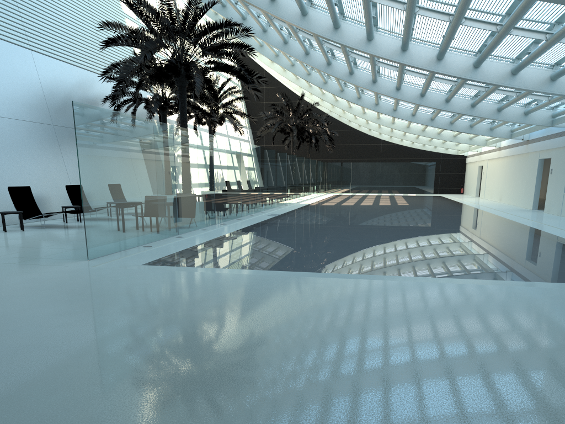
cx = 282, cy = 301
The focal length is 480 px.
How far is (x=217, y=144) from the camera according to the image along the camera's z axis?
14754mm

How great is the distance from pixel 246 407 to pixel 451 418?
1.30m

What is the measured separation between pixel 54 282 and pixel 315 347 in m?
4.36

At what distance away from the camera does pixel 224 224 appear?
1502 centimetres

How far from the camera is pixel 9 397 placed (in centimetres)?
327

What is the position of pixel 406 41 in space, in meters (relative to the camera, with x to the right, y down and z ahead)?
(3.07, -6.41, 11.87)

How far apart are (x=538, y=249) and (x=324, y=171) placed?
32480 mm

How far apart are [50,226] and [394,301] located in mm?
12113

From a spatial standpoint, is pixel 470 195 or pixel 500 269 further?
pixel 470 195

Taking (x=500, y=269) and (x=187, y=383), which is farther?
(x=500, y=269)

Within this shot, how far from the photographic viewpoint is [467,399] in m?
3.26

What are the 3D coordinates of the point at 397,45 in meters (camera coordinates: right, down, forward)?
(3.04, -6.77, 12.73)

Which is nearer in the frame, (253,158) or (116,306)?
(116,306)

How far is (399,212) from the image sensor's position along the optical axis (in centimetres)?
2110

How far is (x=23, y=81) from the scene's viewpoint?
16.1 metres

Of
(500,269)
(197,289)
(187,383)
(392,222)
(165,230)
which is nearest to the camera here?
(187,383)

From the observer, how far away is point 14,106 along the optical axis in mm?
15523

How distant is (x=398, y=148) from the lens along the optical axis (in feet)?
138

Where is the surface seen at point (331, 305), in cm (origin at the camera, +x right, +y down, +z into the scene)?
(57, 4, 565)

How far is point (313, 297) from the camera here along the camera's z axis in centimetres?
599

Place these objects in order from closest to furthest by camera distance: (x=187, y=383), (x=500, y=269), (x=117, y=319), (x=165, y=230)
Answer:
(x=187, y=383) → (x=117, y=319) → (x=500, y=269) → (x=165, y=230)

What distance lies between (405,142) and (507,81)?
30447 mm

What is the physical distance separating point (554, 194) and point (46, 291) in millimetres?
19820
